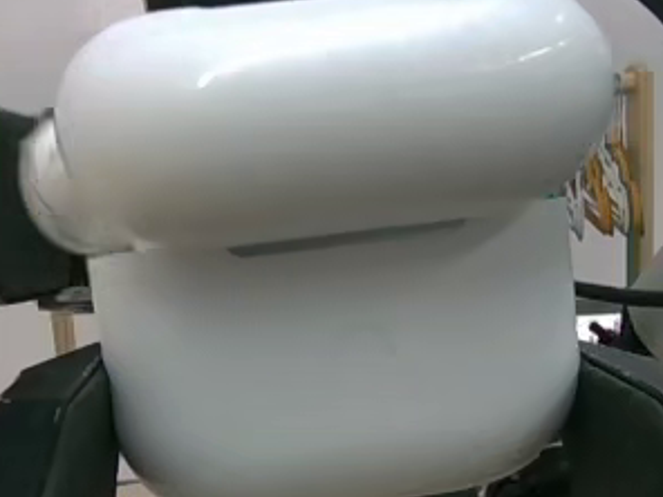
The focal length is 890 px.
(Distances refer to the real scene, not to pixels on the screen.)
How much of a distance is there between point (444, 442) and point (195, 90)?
44 millimetres

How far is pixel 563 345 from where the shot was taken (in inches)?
3.71

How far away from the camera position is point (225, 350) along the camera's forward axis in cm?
8.9

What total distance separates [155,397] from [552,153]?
45mm

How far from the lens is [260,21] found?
7.7 cm

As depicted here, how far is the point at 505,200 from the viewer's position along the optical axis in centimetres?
8.3

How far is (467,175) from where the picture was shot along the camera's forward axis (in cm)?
7.8

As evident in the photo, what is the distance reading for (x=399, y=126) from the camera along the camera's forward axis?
0.074m

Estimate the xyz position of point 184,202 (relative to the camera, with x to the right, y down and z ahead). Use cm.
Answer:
(-1.3, -0.4, 7.6)

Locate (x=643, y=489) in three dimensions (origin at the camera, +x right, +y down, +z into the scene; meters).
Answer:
(0.028, 0.022, 0.081)

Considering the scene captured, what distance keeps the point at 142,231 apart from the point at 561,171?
0.038 metres

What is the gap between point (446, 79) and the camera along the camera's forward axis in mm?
74

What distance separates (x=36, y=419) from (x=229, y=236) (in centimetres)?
2.5

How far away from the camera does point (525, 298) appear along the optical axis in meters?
0.092

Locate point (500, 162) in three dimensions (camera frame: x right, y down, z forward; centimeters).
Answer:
(1.4, -0.7, 7.8)

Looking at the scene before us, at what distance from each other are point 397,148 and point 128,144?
0.022 m

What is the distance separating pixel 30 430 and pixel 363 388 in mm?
34

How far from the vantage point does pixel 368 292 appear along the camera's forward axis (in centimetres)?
9.1
